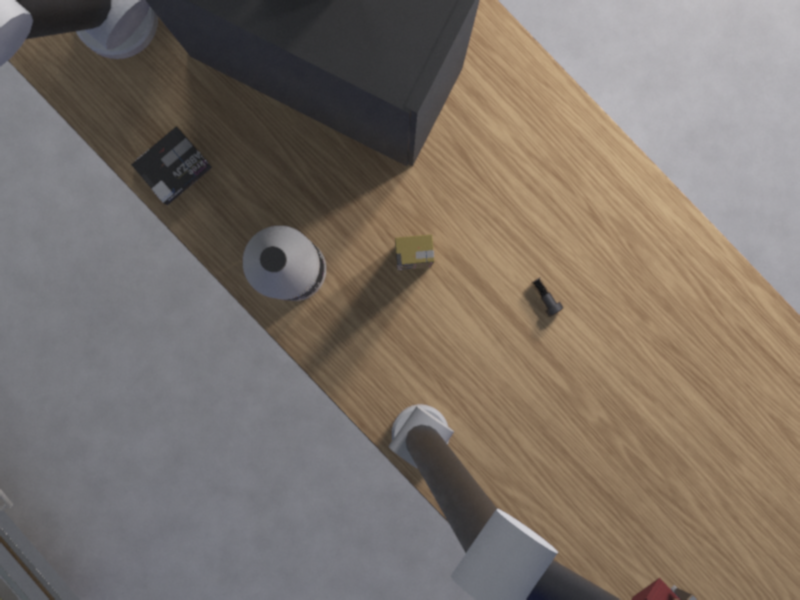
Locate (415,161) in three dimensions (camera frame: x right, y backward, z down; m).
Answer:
(0.022, -1.807, -0.192)

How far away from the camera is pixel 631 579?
5.902ft

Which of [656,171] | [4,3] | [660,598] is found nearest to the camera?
[4,3]

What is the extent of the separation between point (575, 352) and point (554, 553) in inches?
31.37

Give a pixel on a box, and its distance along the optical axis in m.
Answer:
(171,166), 1.779 m

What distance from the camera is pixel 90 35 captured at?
1774mm

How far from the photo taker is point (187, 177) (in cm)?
177.9

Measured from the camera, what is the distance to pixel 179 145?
1.779 metres

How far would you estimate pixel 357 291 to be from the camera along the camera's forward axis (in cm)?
180.4

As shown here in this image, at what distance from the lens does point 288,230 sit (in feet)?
5.133

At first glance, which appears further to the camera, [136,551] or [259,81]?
[136,551]

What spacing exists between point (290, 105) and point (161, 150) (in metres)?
0.187

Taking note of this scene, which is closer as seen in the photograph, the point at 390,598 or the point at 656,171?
the point at 656,171

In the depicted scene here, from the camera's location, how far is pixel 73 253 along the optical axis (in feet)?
9.037

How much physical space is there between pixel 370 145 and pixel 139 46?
0.345 metres

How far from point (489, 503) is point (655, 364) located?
2.253ft

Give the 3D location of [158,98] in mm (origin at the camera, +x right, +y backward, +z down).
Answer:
(-336, -1808, -280)

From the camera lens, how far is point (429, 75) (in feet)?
4.385
